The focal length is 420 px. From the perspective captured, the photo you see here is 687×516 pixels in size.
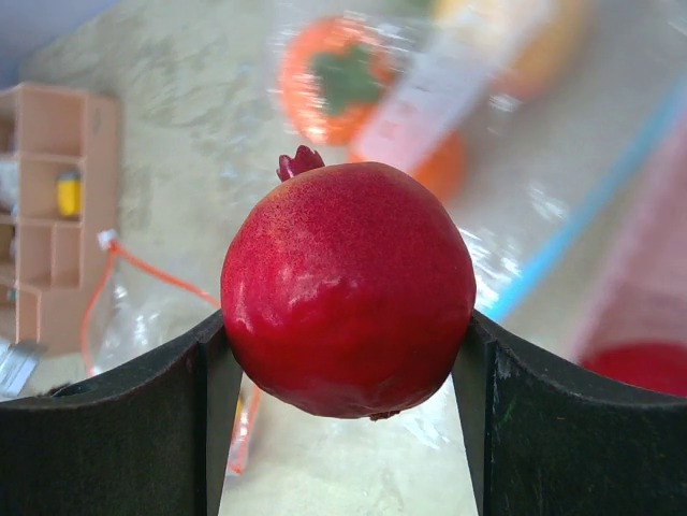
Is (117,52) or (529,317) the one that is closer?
(529,317)

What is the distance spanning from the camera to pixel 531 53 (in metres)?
0.219

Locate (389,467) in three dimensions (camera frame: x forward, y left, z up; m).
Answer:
(0.339, -0.031, -0.164)

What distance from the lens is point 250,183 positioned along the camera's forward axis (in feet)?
1.354

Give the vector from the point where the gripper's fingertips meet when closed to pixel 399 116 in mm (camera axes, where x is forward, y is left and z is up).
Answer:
(99, -30, 103)

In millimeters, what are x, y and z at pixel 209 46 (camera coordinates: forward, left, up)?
(440, 148, 228)

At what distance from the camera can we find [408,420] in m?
0.328

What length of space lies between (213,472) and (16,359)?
1.189ft

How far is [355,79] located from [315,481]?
33.8 cm

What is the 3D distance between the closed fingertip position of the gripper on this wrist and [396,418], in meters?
0.215

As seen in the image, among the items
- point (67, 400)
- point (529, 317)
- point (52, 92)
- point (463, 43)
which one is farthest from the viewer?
point (52, 92)

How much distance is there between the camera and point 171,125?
481 millimetres

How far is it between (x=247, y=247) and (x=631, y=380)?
0.601 feet

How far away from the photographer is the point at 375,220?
10.0cm

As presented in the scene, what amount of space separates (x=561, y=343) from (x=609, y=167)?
0.363ft

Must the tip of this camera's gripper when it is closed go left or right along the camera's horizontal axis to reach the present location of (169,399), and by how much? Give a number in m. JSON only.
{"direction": "left", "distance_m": 0.035}

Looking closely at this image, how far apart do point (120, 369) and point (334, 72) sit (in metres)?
0.242

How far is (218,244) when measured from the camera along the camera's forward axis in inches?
17.43

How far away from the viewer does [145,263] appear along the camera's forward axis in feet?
1.705

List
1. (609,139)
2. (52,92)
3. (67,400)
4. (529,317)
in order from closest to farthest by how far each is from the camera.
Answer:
(67,400)
(609,139)
(529,317)
(52,92)

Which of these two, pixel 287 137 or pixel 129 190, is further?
pixel 129 190

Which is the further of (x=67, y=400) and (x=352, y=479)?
(x=352, y=479)

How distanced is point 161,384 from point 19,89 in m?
0.588

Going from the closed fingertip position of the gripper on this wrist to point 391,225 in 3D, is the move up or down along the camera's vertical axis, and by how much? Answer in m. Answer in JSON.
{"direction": "up", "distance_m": 0.025}

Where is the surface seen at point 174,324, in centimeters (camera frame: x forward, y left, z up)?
(49.1, 20.6, -7.0)

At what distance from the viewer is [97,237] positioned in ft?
1.753

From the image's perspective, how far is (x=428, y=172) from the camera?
10.02 inches
